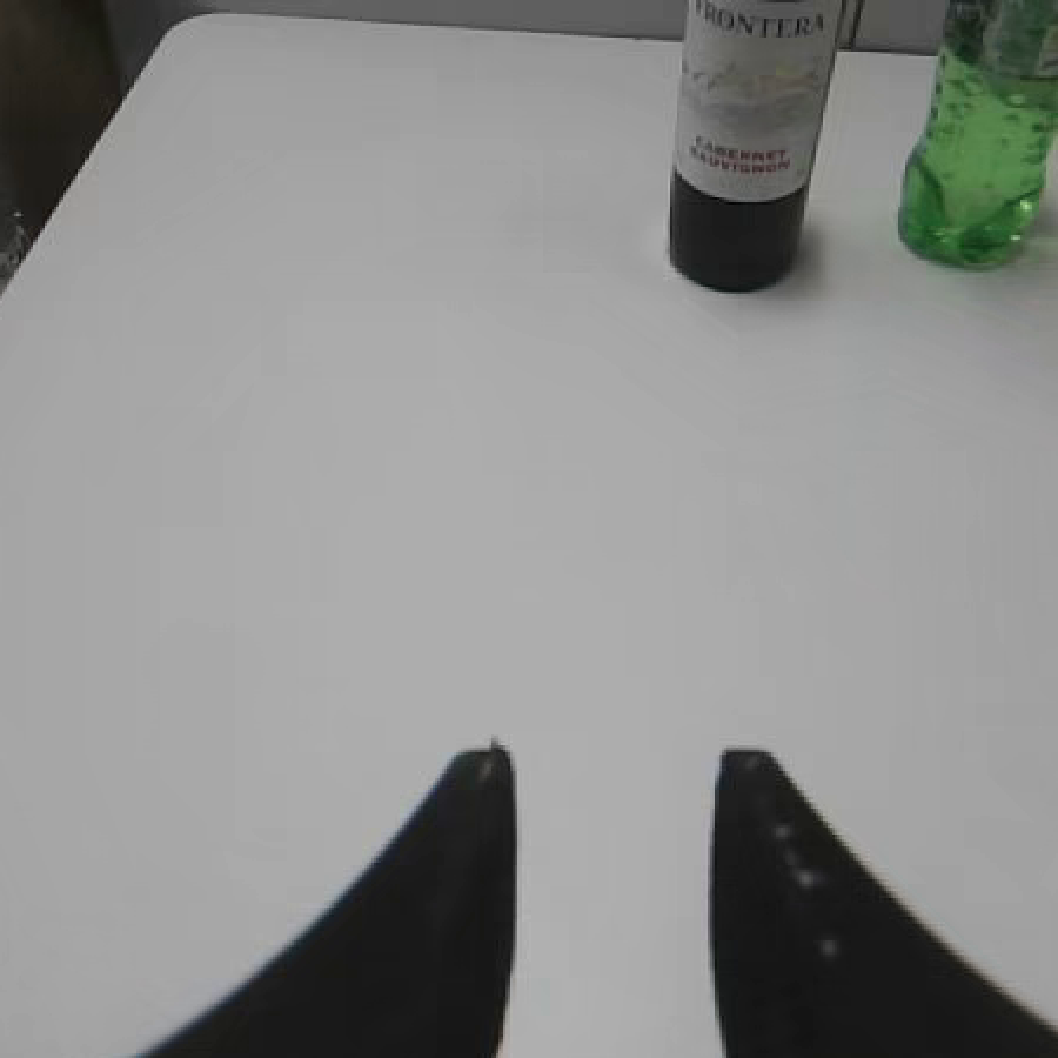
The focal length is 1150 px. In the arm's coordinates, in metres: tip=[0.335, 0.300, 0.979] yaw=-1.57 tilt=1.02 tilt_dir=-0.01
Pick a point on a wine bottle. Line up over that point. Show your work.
Wine bottle: pixel (746, 130)
Where the gripper would land: below the image
Offset right in the image ≈ 0.058 m
Offset up in the image ≈ 0.368 m
Image right, in the arm's axes = (cos(yaw), sin(yaw)) = (cos(-1.57), sin(-1.57)) = (0.001, -1.000)
Image up, in the arm's axes = (-sin(yaw), cos(yaw)) = (1.000, 0.001)
Move = offset right × image right + offset up × image up = 0.058 × (0.001, -1.000) + 0.368 × (1.000, 0.001) = (0.368, -0.058) m
New position = tip + move = (0.335, 0.300) + (0.368, -0.058) = (0.703, 0.242) m
Distance to move = √(0.368² + (-0.058)²) = 0.373 m
Lined up before the move (within 0.02 m)? 0.373 ≥ 0.02, so no
